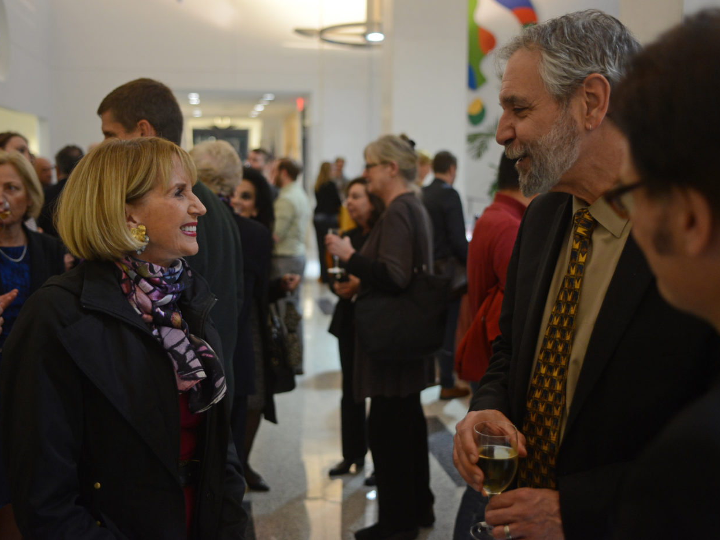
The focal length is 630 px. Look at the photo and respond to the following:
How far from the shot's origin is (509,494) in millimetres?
1215

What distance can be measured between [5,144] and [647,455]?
12.1 ft

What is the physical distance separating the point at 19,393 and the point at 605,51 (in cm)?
146

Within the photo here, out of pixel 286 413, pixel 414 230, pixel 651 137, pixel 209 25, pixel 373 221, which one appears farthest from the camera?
pixel 209 25

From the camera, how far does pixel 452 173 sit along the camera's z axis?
5520 millimetres

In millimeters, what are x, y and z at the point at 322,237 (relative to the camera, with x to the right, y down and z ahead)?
(-599, -519, 9946)

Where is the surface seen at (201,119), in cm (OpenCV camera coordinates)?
(-539, -510, 2133)

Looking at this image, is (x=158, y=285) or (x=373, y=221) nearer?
(x=158, y=285)

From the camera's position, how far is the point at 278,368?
3365 millimetres

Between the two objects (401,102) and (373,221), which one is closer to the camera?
(373,221)

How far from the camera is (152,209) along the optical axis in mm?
1557

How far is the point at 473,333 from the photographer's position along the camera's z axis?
2.52 metres

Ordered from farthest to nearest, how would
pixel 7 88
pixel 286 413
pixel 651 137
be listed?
pixel 7 88 > pixel 286 413 > pixel 651 137

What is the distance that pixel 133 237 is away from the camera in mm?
1490

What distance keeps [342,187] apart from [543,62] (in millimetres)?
9289

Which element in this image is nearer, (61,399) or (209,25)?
(61,399)

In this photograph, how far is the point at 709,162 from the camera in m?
0.59

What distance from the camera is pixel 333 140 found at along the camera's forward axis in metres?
13.2

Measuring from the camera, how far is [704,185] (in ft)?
1.97

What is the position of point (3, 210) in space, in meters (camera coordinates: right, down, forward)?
(-1.44, -0.24, 2.53)

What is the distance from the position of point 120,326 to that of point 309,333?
582 centimetres

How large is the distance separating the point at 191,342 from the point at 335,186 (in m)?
8.44

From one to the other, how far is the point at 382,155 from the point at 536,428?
2043 mm
